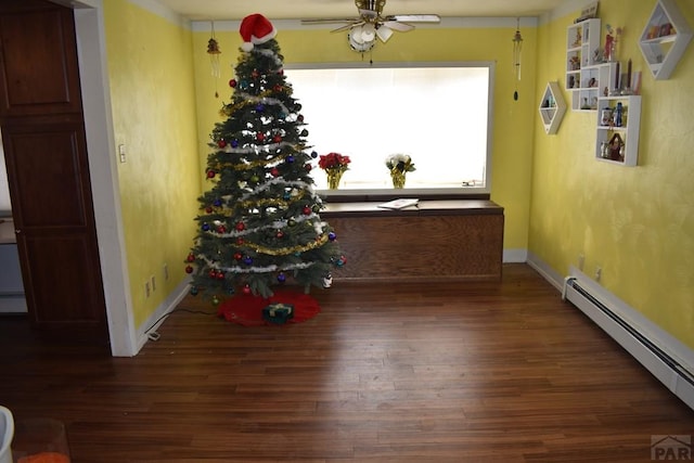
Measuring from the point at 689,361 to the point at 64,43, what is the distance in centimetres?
406

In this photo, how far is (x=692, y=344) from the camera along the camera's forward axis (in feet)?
10.1

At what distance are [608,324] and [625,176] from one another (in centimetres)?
102

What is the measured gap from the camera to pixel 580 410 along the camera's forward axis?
304cm

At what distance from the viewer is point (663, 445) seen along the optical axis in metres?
2.73

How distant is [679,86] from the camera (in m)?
3.18

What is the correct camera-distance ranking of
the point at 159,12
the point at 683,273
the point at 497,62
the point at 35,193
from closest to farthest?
the point at 683,273, the point at 35,193, the point at 159,12, the point at 497,62

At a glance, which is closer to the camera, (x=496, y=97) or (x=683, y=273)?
(x=683, y=273)

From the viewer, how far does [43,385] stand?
343cm

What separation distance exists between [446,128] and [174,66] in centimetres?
264

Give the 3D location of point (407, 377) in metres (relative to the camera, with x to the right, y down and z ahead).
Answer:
(0.36, 0.88, 3.44)

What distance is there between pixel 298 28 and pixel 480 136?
2068 millimetres

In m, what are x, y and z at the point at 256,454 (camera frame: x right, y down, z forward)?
(-0.43, 1.06, 2.71)

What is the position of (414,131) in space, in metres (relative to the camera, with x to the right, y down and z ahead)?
(0.68, -1.00, 5.71)

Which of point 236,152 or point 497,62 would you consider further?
point 497,62

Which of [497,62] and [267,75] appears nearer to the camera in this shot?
[267,75]

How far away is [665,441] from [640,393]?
19.1 inches

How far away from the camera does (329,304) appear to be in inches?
188

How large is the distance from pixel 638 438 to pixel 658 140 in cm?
173

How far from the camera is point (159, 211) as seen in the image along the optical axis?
14.6 ft

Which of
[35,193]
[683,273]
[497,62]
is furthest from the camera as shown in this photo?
[497,62]

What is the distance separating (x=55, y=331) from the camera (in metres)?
4.03

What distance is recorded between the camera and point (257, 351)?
12.7 ft
